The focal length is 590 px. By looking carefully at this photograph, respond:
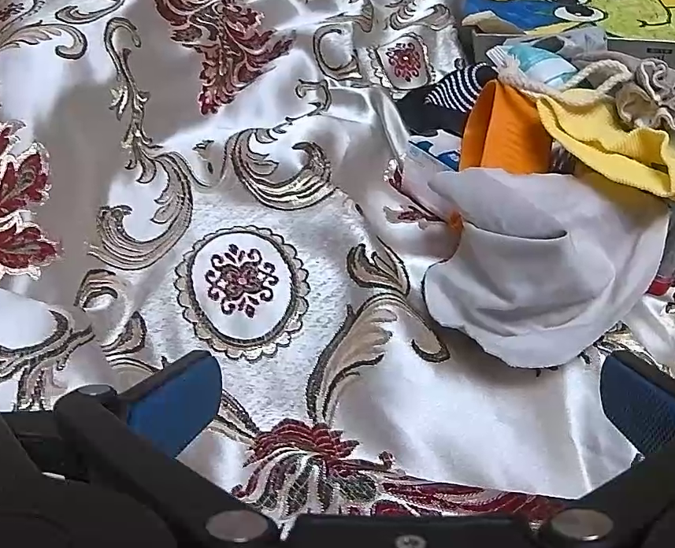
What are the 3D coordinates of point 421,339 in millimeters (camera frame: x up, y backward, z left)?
(-29, -253, -36)

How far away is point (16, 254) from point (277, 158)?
15.8cm

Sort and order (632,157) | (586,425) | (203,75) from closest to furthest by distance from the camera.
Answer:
(586,425) < (632,157) < (203,75)

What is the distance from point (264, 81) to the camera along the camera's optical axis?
450 millimetres

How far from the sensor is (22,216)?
0.866 feet

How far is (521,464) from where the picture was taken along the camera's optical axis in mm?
217

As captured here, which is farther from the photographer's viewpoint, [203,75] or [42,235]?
[203,75]

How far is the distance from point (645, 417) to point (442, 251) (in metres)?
0.210

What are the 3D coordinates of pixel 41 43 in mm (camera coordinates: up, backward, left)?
(136, -312, 188)

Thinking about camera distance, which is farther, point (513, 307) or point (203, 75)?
point (203, 75)

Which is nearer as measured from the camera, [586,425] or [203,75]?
[586,425]

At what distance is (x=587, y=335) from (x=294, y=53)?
0.346 m

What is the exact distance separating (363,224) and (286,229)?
0.043 m

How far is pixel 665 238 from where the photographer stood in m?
0.264

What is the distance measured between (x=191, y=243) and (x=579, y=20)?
485 mm

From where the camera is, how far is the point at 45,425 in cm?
9.3

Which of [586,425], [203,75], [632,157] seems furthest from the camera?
[203,75]

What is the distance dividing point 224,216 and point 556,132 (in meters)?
0.186

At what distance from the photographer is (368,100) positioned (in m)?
0.397

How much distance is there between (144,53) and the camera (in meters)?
0.357

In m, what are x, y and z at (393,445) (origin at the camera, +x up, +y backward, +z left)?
(-0.067, -0.224, -0.021)

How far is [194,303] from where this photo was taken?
0.917 feet

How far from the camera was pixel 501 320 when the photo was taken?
0.254 m
